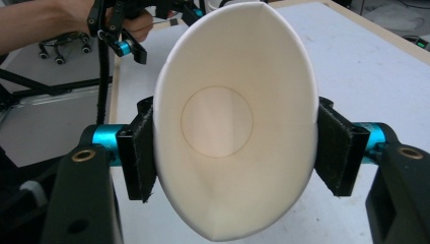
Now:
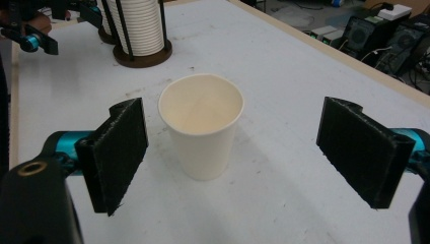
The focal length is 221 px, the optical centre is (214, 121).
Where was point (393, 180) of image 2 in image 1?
on the gripper
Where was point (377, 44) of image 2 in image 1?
out of view
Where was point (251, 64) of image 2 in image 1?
[358, 93]
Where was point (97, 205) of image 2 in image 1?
on the gripper
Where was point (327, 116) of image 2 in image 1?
on the gripper
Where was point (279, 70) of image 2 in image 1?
[398, 106]
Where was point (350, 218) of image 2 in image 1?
out of view
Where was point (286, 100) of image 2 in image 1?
hidden
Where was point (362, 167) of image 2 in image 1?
on the gripper
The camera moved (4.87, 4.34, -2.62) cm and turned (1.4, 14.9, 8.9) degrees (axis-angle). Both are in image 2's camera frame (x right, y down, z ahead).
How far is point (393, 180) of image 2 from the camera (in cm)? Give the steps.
Match in image 1: it moves with the camera, so can't triangulate
Depth ≈ 6.9 cm
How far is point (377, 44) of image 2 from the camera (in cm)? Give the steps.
Match in image 1: out of view, so can't triangulate
Depth ≈ 134.7 cm
